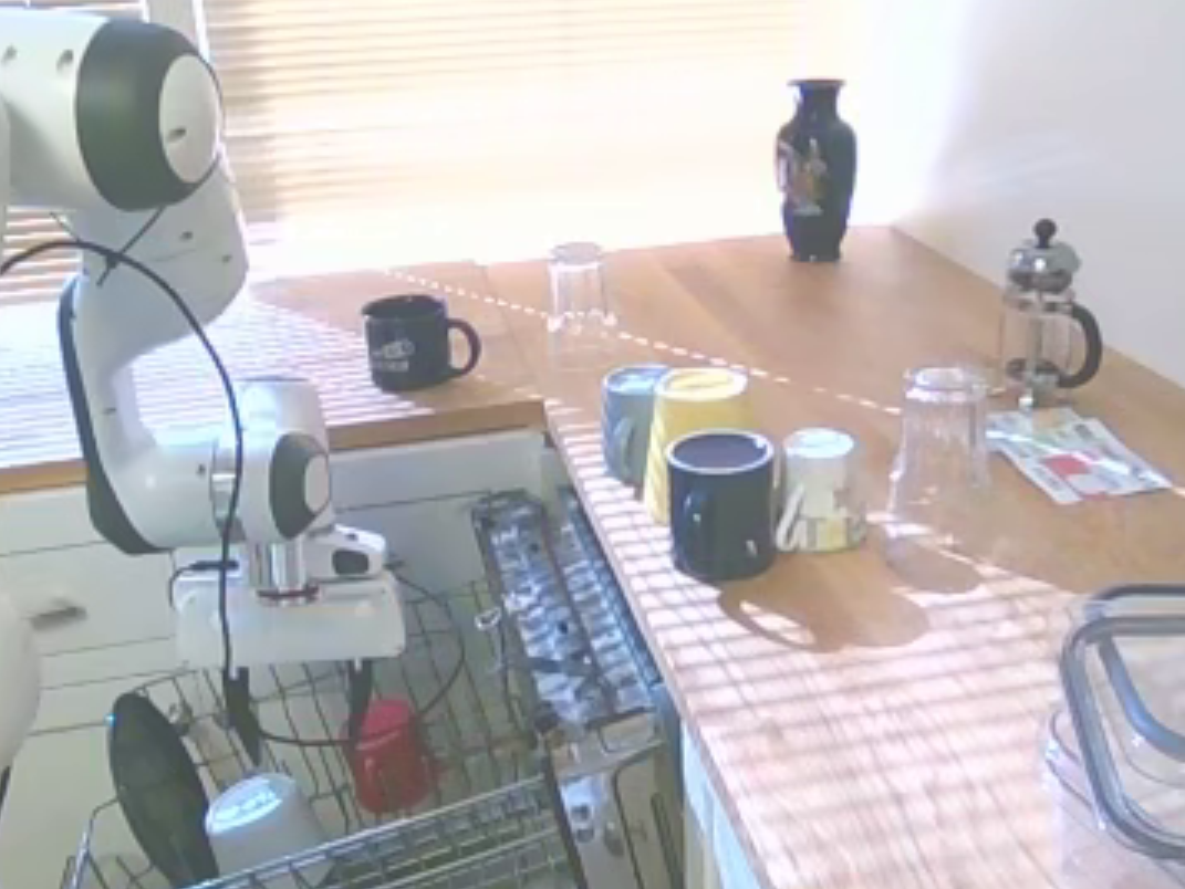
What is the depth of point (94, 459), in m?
0.989
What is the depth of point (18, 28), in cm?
68.2
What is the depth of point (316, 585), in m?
1.147
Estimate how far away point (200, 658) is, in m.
1.145
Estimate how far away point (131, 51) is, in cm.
67.1
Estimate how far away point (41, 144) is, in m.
0.677
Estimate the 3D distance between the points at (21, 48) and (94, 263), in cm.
19.7
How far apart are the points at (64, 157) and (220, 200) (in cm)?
16.7
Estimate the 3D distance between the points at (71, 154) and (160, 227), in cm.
14.1
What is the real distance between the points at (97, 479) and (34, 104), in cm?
39.7
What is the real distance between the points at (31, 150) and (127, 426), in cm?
34.4
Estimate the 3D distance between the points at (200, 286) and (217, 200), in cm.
6.0
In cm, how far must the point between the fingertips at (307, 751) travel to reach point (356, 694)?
7.6
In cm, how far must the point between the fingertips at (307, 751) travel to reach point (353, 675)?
9.0
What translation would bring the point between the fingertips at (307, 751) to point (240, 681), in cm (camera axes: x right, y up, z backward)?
-5.3, 6.9, 2.7
